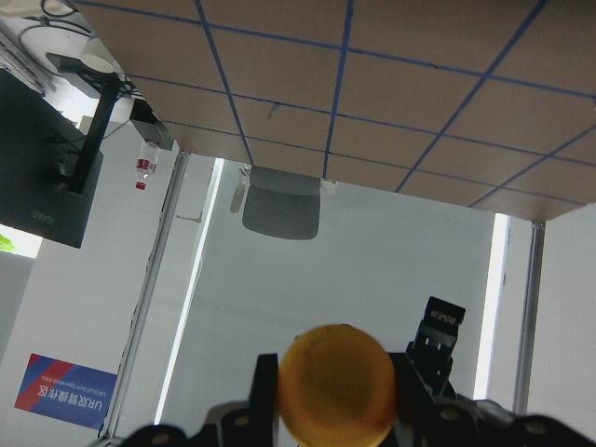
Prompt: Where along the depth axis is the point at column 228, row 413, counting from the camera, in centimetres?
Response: 11.4 cm

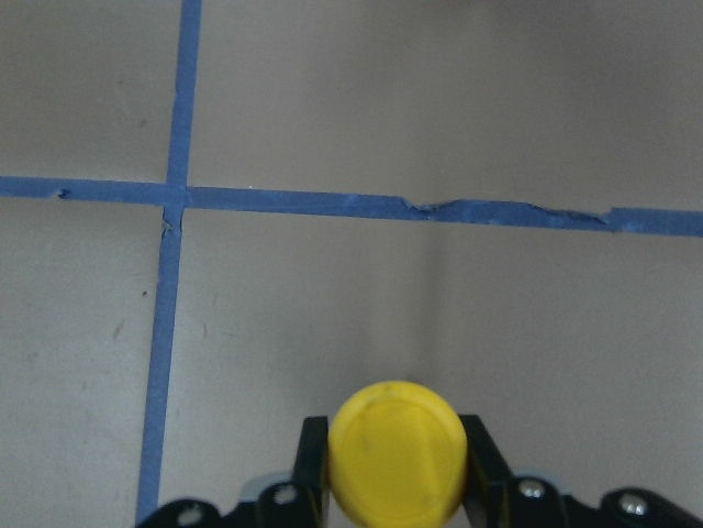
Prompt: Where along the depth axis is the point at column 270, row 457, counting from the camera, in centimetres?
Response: 22.3 cm

